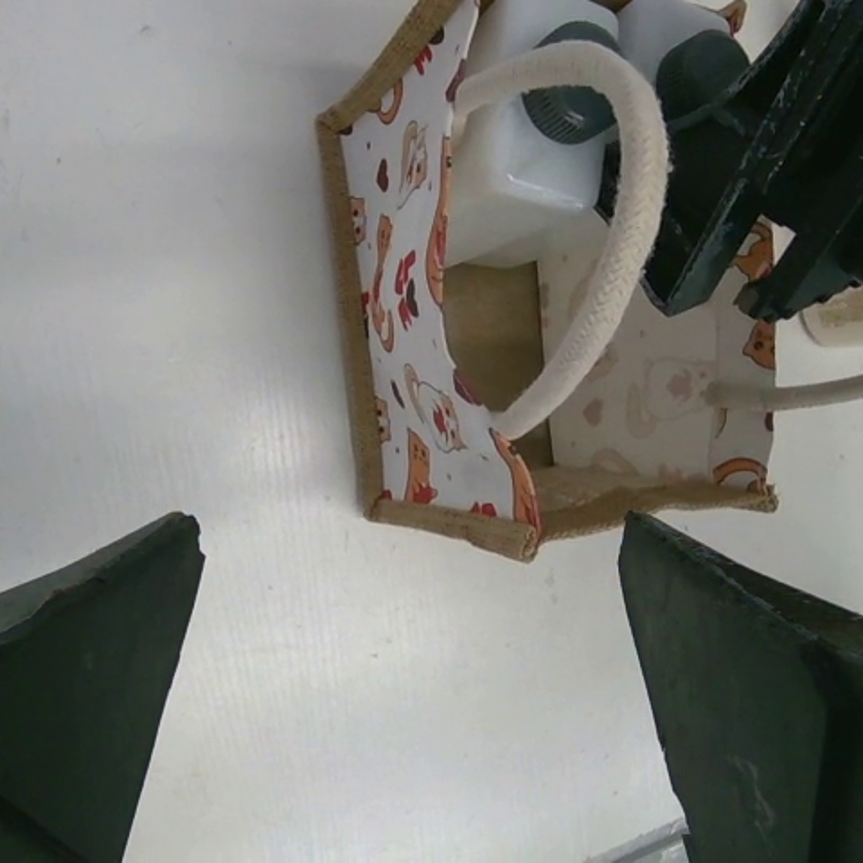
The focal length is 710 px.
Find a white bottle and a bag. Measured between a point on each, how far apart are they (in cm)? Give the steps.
White bottle: pixel (520, 180), depth ≈ 24.2 cm
Bag: pixel (511, 480), depth ≈ 25.3 cm
Gap across the image ≈ 10.4 cm
Depth gap = 25.3 - 24.2 = 1.1 cm
Distance = √(gap across the image² + depth gap²) = √(10.4² + 1.1²) = 10.5 cm
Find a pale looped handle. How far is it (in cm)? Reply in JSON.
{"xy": [567, 63], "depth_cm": 17.8}
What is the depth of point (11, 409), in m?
0.324
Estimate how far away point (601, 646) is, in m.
0.467
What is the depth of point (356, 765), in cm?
40.3
